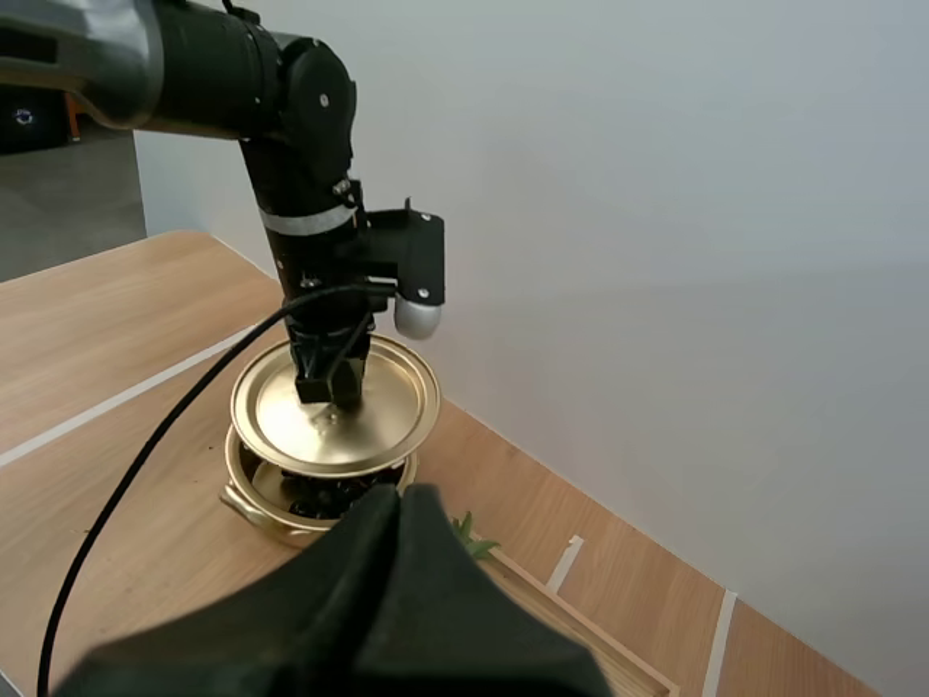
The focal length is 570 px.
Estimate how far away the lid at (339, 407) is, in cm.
47.0
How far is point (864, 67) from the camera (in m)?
0.353
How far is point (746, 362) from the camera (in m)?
0.476
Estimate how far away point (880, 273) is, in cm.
39.8
